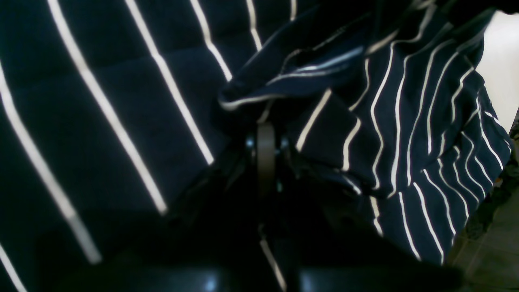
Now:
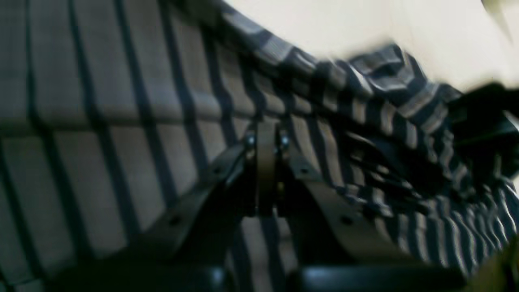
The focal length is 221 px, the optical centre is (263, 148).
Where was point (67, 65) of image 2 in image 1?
out of view
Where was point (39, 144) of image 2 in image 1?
out of view
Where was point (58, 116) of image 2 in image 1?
out of view
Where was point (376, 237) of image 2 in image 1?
on the gripper
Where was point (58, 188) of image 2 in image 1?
out of view
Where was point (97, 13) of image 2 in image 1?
out of view
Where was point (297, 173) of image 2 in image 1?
on the gripper
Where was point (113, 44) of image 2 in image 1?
out of view
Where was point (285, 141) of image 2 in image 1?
on the gripper
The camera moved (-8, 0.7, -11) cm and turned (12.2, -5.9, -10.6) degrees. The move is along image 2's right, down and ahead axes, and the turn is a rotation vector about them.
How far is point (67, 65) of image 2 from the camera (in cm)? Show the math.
Same point in image 1: out of view, so can't triangulate
Depth by eye ~ 13.5 cm
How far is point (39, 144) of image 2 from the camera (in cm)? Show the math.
Same point in image 1: out of view, so can't triangulate
Depth by eye ~ 12.6 cm
